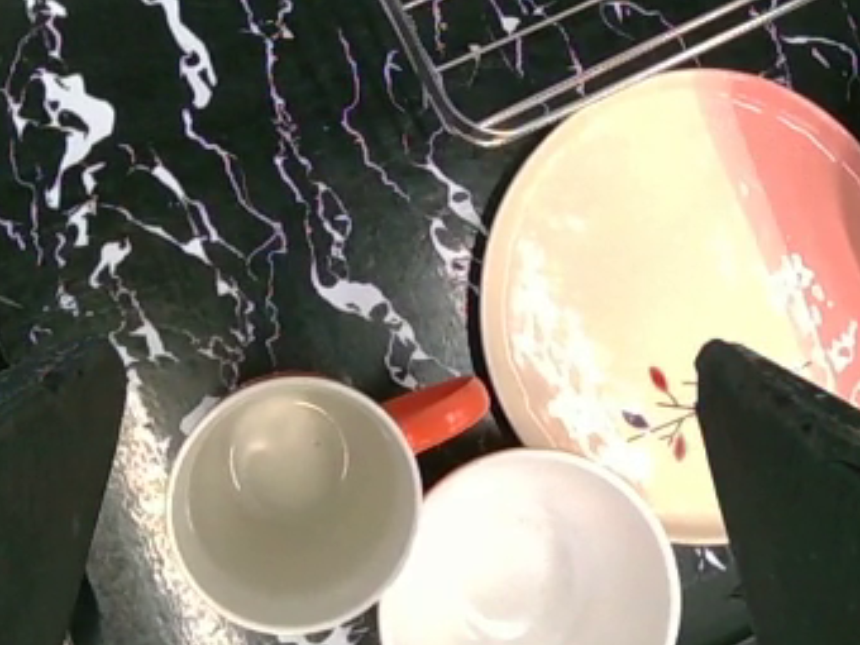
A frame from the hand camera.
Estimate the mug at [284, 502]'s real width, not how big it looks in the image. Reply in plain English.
I'd estimate 7.7 centimetres.

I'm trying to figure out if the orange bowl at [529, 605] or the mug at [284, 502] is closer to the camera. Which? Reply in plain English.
The mug sits closer.

